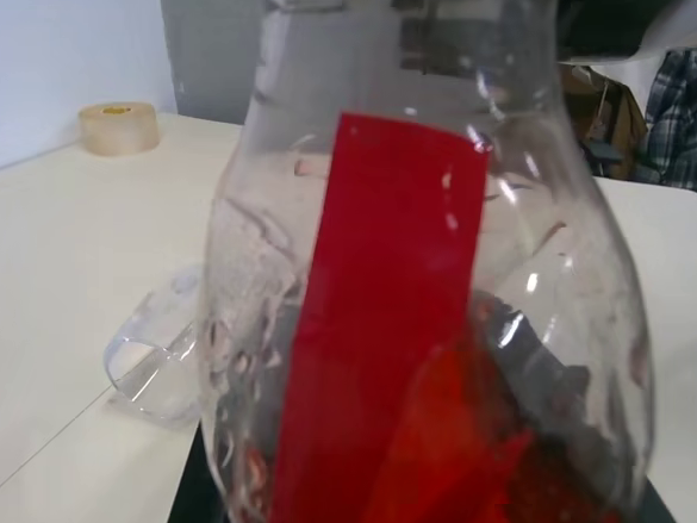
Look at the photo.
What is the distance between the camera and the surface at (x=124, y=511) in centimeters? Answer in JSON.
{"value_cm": 22.4}

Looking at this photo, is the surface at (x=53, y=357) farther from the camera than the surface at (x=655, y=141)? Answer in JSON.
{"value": false}

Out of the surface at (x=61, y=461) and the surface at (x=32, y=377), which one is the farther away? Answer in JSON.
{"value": "surface at (x=32, y=377)"}

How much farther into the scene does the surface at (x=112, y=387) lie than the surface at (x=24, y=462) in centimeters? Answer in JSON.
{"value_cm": 4.5}

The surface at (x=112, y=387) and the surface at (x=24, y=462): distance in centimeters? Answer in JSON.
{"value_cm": 5.9}

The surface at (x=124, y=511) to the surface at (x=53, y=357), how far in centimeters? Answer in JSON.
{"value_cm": 13.5}

